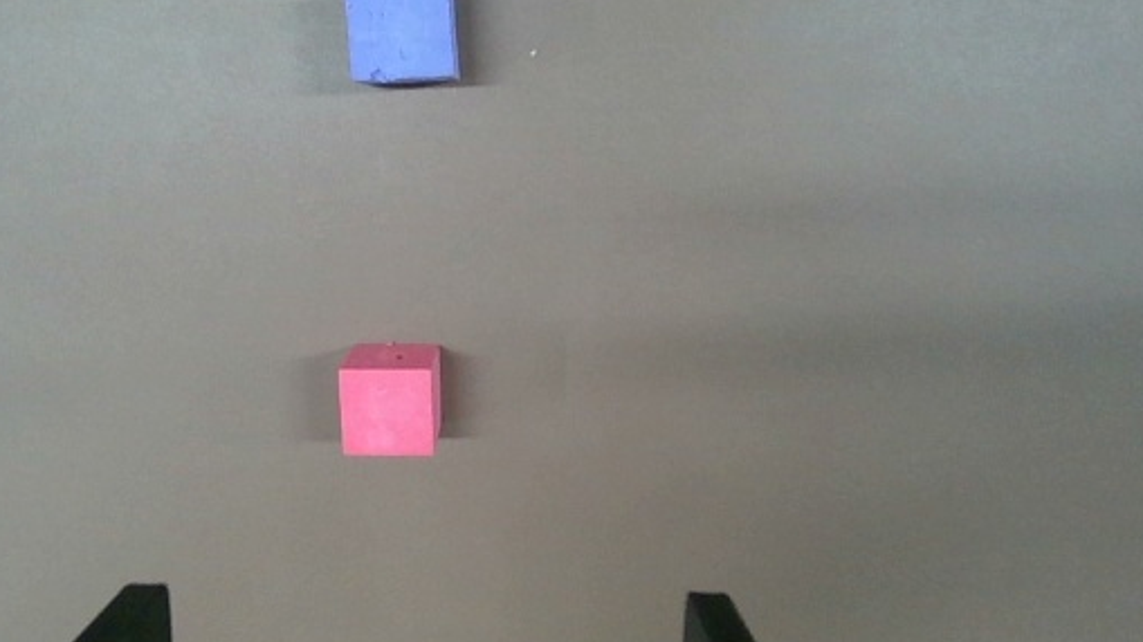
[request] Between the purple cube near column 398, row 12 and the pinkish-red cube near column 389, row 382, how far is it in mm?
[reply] 224
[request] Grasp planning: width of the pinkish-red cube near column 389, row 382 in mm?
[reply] 63
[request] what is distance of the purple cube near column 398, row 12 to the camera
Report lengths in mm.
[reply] 502
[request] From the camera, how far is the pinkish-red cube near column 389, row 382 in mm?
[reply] 552
